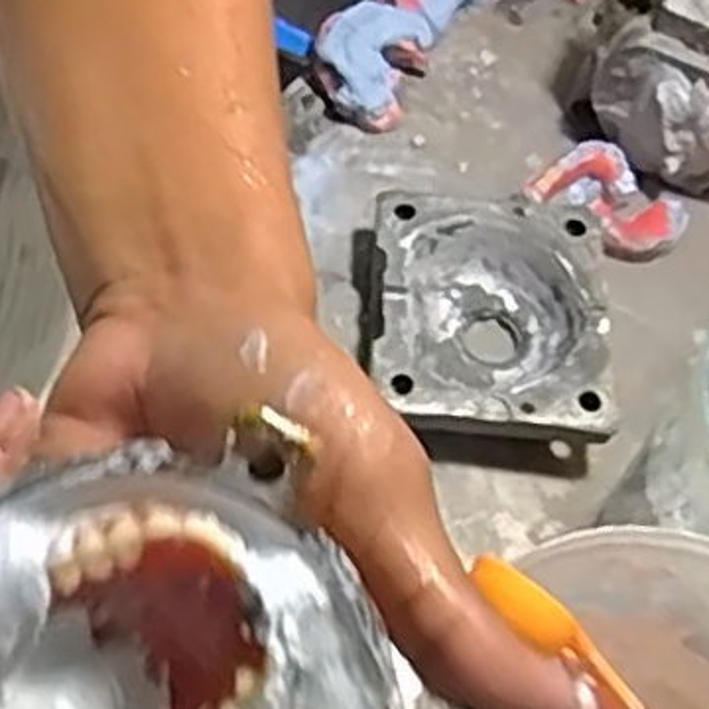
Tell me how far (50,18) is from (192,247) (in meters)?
0.10

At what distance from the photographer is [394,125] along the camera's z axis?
2.178 ft

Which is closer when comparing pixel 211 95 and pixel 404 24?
pixel 211 95

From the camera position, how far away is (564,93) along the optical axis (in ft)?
2.30

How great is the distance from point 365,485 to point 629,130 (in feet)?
1.49

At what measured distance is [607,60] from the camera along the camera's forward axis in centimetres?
62.5

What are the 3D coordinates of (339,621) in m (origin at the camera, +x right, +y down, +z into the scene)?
(-0.003, 0.052, 0.233)

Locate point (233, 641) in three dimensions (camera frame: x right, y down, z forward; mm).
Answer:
(-23, 55, 227)

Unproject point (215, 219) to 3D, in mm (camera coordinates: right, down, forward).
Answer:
(-36, -35, 299)

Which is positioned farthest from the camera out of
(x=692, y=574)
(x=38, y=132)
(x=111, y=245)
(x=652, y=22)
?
(x=652, y=22)

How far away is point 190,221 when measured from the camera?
29.9cm

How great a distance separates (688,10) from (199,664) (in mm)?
485

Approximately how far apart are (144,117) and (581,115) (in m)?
0.42

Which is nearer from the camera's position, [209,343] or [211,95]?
[209,343]

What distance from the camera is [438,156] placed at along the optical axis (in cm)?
66.1

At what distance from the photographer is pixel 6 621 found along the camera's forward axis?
0.22 meters

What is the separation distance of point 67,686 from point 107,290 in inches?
4.18

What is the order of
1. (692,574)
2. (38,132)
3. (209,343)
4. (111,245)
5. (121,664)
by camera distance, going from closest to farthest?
(121,664) → (209,343) → (111,245) → (38,132) → (692,574)

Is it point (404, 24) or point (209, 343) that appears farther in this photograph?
point (404, 24)

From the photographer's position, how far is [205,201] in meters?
0.30

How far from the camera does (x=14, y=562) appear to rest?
222 millimetres

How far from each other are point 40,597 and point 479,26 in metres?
0.57

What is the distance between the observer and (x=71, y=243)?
1.053 feet
